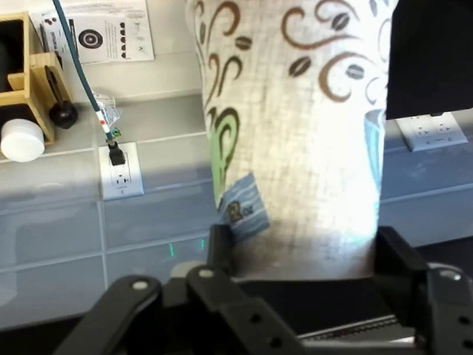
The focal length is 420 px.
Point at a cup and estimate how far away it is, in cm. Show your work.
Location: (299, 143)
Opposite edges: (210, 140), (383, 140)
Span in the image = 383 − 210 = 173 px
Physical span ≈ 6.3 cm
Distance from the camera = focal length × physical span / span in the image = 420 × 6.3 / 173 = 15.3 cm
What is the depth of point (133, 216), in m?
0.701
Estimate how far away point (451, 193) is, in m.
0.773
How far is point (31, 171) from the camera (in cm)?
72.8
